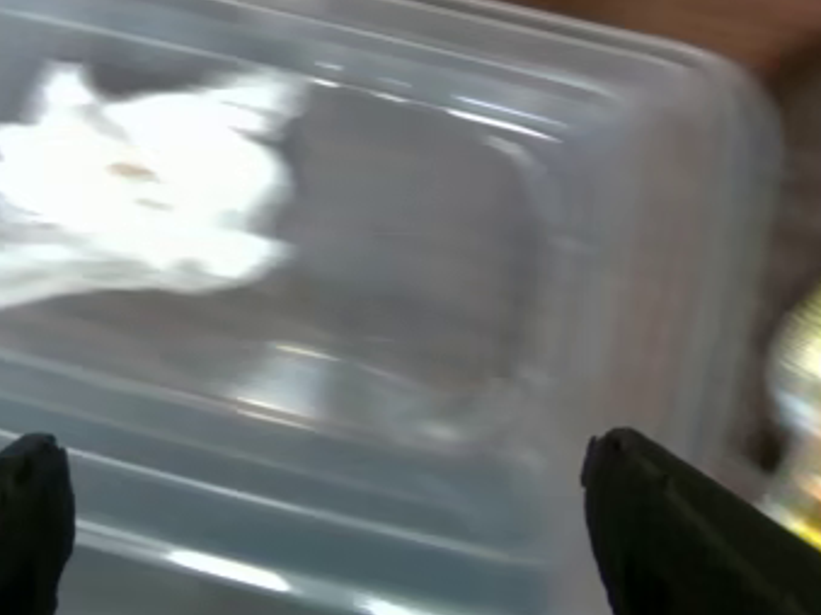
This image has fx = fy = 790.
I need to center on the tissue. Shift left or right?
left
